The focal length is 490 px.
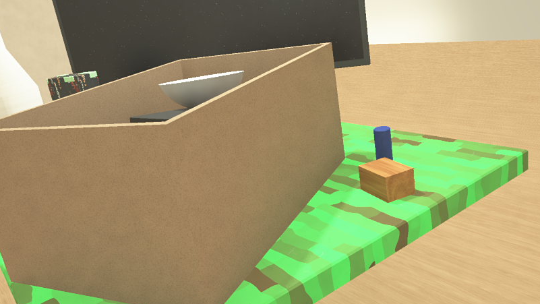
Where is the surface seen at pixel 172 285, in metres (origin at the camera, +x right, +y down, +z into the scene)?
(-0.083, 0.113, 0.414)

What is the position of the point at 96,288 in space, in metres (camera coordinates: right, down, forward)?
(-0.165, 0.130, 0.461)

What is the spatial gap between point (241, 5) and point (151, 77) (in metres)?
0.232

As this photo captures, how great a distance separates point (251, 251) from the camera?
18.48 inches

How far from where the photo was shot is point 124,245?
0.422 m

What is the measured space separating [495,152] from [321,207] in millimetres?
259

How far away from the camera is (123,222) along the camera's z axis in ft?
1.353

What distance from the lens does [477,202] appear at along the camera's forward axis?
181.8cm

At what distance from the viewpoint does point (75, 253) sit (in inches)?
17.97

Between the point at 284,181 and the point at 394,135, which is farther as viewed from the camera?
the point at 394,135

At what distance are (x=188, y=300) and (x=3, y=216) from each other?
22.1cm

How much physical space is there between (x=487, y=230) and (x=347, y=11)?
1124 mm

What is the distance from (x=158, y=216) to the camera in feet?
1.285

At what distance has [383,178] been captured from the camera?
0.557 metres

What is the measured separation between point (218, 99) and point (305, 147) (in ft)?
0.647

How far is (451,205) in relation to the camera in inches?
22.13

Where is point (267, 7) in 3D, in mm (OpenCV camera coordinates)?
(-4, -248, 838)

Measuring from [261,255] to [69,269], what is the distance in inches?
7.37

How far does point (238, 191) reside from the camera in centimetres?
44.7
